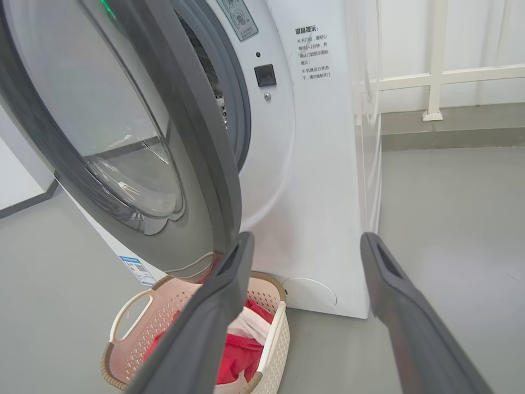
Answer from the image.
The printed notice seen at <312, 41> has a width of 31 millimeters.
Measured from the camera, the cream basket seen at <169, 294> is 573 millimeters away.
